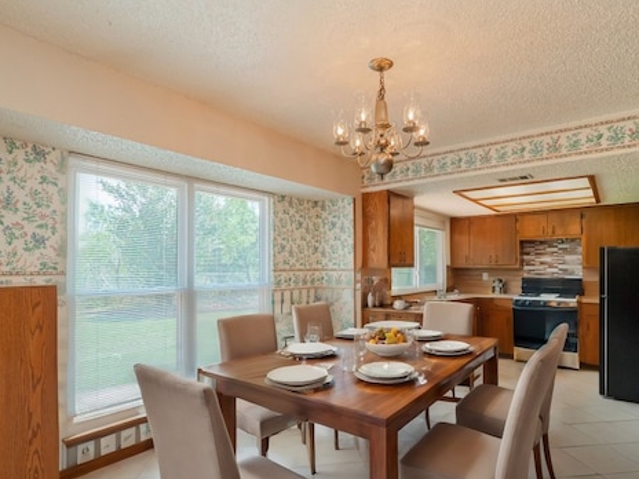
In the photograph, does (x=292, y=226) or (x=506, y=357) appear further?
(x=506, y=357)

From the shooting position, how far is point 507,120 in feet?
9.63

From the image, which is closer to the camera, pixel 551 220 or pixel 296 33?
pixel 296 33

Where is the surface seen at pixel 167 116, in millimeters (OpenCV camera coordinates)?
(-951, -761, 2521)

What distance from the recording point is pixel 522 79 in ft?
7.57

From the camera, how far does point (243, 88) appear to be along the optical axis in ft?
8.20

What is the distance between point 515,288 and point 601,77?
4.04 meters

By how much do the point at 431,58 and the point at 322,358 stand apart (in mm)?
1741

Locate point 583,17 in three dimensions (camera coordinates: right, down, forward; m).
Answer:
(1.17, -0.98, 1.74)

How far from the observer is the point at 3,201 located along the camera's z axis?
221 centimetres

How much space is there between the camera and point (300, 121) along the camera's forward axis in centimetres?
301

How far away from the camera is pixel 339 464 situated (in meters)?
2.40

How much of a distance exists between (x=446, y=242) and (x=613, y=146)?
3.46 meters

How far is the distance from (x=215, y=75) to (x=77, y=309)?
171 cm

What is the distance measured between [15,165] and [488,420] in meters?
3.02

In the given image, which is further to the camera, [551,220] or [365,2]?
[551,220]

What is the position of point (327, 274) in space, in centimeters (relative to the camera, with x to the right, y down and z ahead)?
(9, 41, 423)

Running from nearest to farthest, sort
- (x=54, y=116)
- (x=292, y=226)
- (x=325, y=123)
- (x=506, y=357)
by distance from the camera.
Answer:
(x=54, y=116) → (x=325, y=123) → (x=292, y=226) → (x=506, y=357)

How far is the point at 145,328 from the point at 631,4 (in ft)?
10.9

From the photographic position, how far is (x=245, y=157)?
9.77 ft

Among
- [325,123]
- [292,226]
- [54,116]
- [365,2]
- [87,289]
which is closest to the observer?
[365,2]

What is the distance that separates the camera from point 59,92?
2.07m

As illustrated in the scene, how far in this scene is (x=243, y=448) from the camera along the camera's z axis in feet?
9.03
